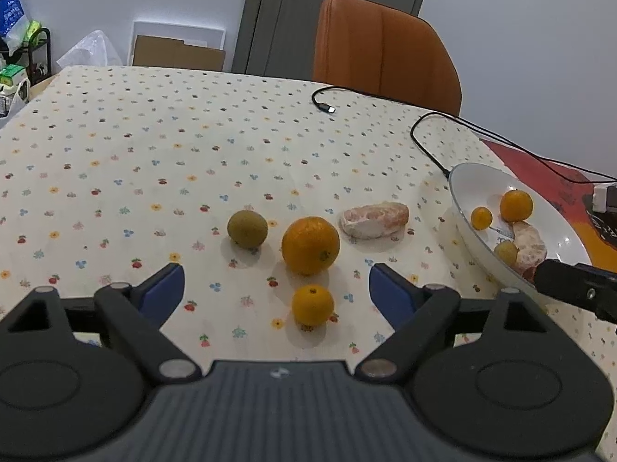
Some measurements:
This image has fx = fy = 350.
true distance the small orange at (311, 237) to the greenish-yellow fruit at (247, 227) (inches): 1.8
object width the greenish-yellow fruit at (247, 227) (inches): 1.1
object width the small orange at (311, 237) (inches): 1.5
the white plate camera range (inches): 14.0
